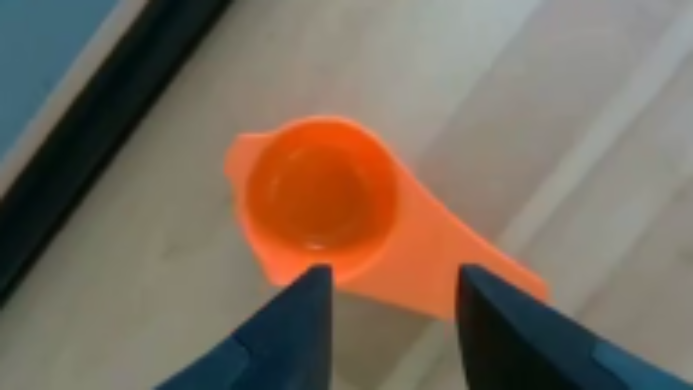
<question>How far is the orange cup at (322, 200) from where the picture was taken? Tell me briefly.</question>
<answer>The orange cup at (322, 200) is at a depth of 22.5cm.</answer>
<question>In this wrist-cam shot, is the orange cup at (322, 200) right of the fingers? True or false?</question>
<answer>false</answer>
